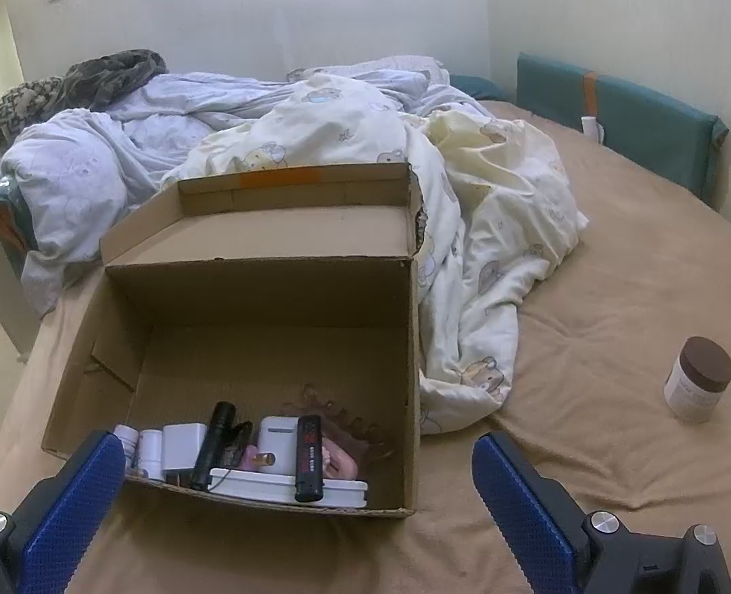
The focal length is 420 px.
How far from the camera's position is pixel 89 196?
534 mm

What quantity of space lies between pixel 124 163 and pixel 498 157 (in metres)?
0.633

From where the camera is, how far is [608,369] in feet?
1.255

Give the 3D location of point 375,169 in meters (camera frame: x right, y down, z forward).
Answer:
(0.014, -0.144, 0.454)

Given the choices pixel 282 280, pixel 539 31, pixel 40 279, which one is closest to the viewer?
pixel 282 280

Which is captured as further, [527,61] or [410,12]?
[410,12]

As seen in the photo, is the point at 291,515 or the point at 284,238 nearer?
the point at 291,515

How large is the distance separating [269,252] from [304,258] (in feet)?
0.112

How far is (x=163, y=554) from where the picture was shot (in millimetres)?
253

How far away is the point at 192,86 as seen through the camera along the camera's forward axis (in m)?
0.892

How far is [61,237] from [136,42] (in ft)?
4.365

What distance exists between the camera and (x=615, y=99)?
964mm

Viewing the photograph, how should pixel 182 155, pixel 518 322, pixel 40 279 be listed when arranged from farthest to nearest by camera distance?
pixel 182 155, pixel 40 279, pixel 518 322

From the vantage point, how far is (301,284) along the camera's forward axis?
34.4cm

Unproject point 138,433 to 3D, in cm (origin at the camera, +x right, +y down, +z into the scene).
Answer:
(-21.1, 12.9, 33.3)

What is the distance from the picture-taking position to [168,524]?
0.902 feet

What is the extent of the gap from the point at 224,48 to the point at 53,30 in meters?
0.790

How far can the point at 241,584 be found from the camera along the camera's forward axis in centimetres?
24.1

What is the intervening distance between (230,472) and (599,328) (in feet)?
1.378

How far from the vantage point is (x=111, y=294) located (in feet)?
1.104

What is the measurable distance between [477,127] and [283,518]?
545mm

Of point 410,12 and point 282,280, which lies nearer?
point 282,280

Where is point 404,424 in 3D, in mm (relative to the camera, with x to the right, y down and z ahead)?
(34, 106, 335)
